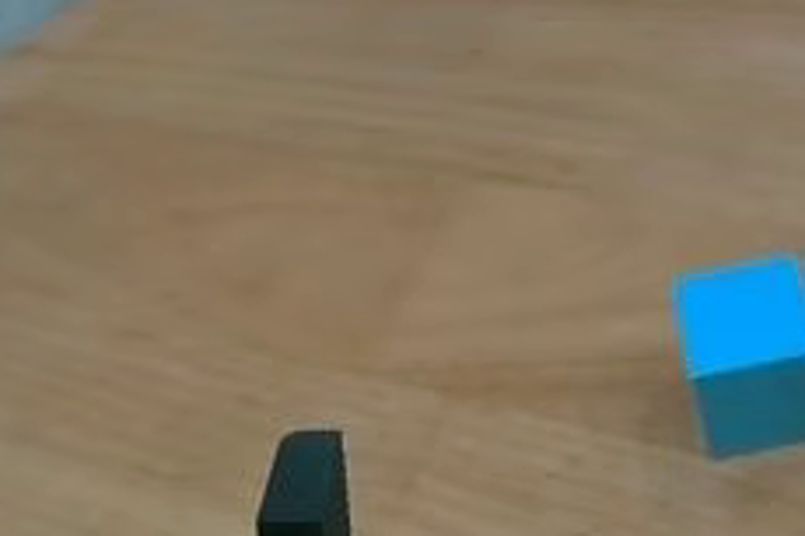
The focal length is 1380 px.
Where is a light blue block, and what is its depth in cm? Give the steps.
Location: (750, 341)
Edge pixels: (736, 267), (771, 446)
Span in pixels = √((771 - 736)² + (446 - 267)²) = 182 px
Physical span ≈ 4.1 cm
Distance = focal length · physical span / span in pixels = 1380 · 4.1 / 182 = 31.1 cm
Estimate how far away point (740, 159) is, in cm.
39.3
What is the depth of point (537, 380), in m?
0.349
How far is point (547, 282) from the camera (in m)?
0.374
